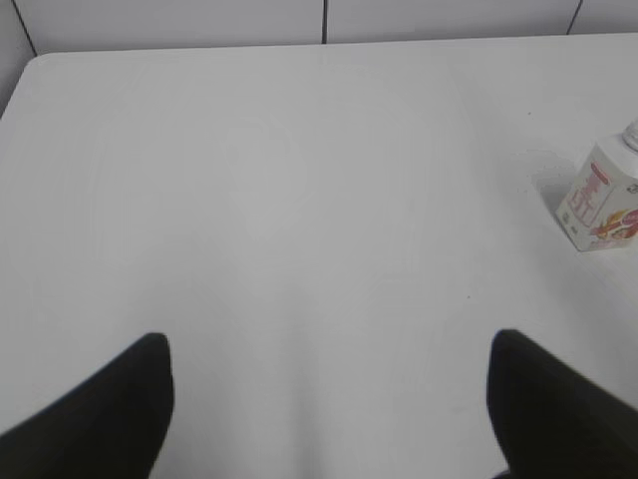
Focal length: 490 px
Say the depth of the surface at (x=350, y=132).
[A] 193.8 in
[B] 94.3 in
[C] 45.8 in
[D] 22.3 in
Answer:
[D] 22.3 in
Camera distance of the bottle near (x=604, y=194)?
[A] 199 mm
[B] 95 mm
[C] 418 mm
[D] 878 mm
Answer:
[C] 418 mm
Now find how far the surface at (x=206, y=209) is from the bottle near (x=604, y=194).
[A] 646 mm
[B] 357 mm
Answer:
[B] 357 mm
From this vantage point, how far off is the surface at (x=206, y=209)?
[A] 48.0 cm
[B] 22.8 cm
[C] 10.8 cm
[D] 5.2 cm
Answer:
[A] 48.0 cm
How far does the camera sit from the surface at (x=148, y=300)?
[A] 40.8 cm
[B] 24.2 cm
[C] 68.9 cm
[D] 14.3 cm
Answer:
[A] 40.8 cm
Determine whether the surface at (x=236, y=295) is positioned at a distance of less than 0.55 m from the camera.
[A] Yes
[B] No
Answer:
[A] Yes
